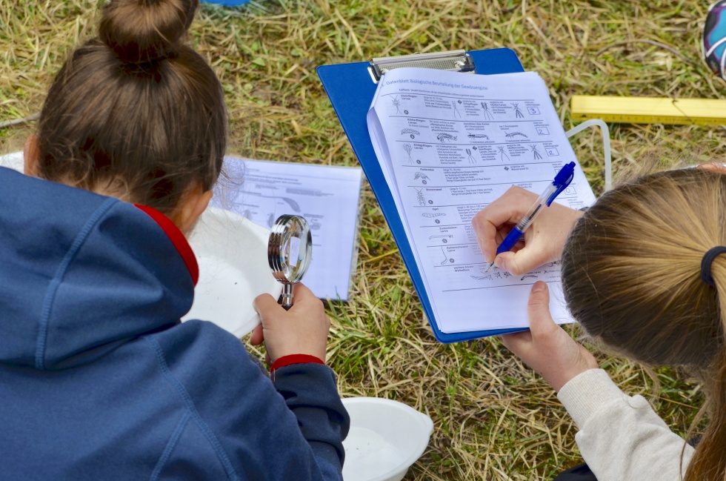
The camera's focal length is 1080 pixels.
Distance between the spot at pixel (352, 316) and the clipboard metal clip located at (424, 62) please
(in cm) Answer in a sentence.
The real-world distance between the spot at pixel (352, 316) and the clipboard metal clip located at (424, 62) is approximately 35.6 cm.
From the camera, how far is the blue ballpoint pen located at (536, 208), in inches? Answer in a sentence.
The z-distance from the camera to the blue ballpoint pen located at (536, 208) is 42.9 in.
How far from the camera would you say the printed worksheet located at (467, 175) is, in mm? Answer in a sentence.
The printed worksheet located at (467, 175) has a depth from the camera of 1174 mm.
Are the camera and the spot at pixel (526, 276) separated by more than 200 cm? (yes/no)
no
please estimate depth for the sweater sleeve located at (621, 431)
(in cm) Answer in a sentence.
The distance between the lens and the sweater sleeve located at (621, 431) is 108.9 cm.
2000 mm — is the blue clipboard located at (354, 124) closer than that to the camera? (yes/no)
yes
